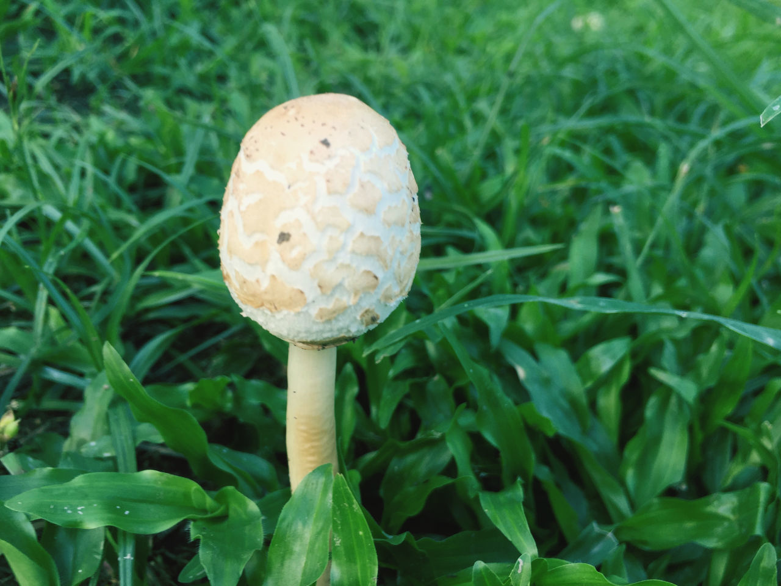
Q1. The mushroom: how wide?
A1. 1.6 inches

Q2. What's the broad green leaf @ (118, 502)'s width?
A2. 0.5 inches

Q3. How far away from the viewer does the mushroom sit?
A3. 5.8 inches

